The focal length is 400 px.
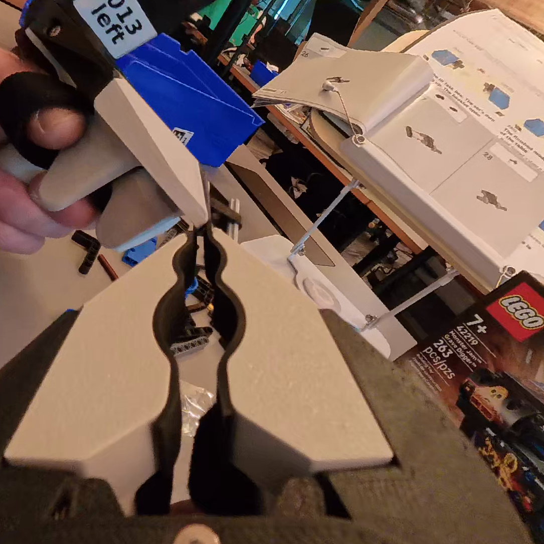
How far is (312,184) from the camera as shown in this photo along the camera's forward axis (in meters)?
2.10

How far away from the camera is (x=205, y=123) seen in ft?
1.81

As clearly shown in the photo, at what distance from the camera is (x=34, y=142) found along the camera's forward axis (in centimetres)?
15.1

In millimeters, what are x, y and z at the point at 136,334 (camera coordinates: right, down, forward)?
(-30, 13, 83)

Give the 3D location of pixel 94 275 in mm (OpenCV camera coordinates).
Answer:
(-141, 3, 292)

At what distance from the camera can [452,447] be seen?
0.238 ft

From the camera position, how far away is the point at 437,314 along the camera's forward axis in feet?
4.97

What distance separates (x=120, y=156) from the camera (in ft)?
0.47

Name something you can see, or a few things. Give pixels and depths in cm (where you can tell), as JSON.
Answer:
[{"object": "beam", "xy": [197, 242]}, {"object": "instruction booklet", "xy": [475, 155], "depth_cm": 48.3}, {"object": "blue bin", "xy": [188, 98], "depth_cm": 48.8}]

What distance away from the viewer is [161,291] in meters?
0.10

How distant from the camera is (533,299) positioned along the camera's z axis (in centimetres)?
30.8

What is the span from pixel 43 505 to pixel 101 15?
0.792 ft
